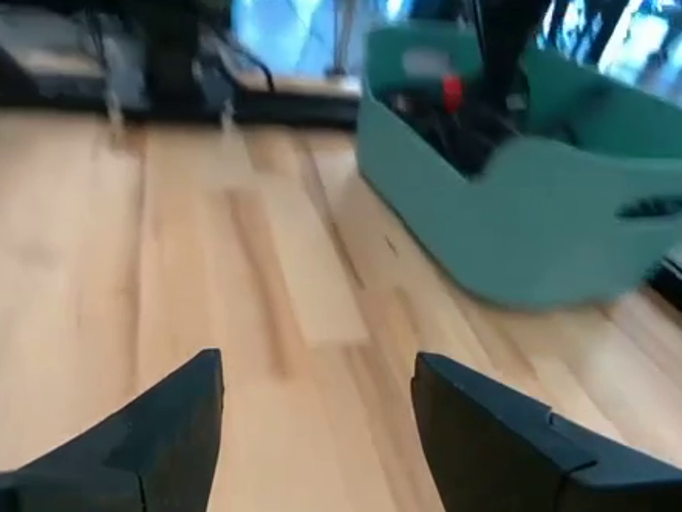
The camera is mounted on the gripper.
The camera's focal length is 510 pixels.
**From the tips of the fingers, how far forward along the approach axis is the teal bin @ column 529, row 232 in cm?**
18.3 centimetres

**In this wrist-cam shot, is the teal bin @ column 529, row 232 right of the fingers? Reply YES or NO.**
YES

